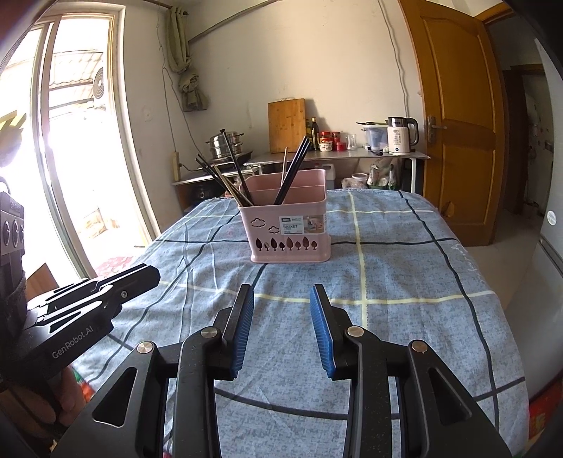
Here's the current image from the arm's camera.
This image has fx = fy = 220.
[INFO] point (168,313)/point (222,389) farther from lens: Point (168,313).
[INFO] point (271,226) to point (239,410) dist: 28 centimetres.
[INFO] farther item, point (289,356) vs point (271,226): Point (271,226).
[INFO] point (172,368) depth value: 6 centimetres.
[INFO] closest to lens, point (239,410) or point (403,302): Point (239,410).
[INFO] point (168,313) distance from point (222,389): 17 centimetres.
